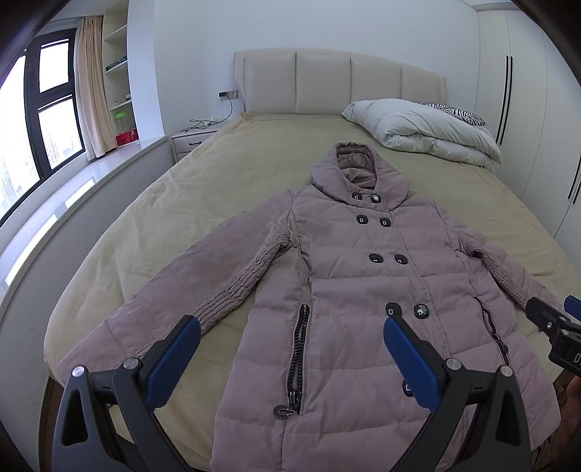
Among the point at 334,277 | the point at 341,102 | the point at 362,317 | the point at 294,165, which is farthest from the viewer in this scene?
the point at 341,102

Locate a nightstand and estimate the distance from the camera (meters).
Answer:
(193, 140), 1.654 meters

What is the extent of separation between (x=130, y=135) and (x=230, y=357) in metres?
2.433

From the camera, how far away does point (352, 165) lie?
0.678 metres

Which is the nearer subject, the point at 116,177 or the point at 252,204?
the point at 252,204

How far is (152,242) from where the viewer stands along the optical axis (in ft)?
1.383

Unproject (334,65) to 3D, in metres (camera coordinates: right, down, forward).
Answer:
(0.354, -1.523, 1.323)

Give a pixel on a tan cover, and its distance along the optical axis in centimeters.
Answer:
(225, 174), 68.9 centimeters

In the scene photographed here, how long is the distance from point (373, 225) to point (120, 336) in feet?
1.687

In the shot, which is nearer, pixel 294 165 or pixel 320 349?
pixel 320 349

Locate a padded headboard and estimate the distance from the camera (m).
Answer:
[338,83], 1.419 m

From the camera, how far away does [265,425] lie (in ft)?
0.599

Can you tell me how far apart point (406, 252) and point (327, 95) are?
1705mm

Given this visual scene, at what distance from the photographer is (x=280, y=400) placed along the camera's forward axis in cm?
20.5

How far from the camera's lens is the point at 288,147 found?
3.029ft

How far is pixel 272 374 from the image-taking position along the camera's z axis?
22.9 cm

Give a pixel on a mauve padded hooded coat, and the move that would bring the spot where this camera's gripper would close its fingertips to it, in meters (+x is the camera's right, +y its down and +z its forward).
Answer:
(348, 276), offset (0.092, 0.005, 0.214)

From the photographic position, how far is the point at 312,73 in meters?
1.389

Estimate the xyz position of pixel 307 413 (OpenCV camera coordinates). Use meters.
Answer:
(0.017, 0.172, 0.190)

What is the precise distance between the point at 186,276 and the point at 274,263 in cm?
14.8

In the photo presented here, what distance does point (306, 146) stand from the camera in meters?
0.945
